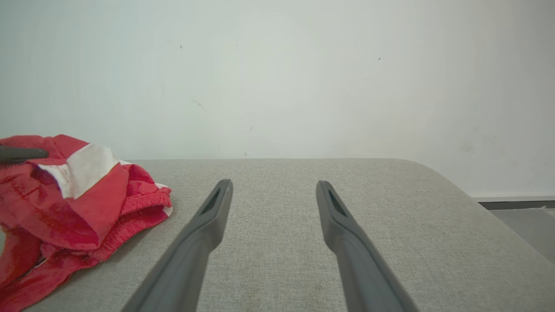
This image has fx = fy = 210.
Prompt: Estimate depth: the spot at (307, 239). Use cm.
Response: About 24.2 centimeters

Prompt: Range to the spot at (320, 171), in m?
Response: About 0.391 meters

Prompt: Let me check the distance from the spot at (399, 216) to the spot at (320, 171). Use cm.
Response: About 14.7 centimeters

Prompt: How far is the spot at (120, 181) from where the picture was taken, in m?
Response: About 0.246 meters

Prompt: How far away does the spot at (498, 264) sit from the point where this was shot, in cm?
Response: About 21.7 centimeters

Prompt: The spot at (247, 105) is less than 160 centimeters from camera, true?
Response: Yes

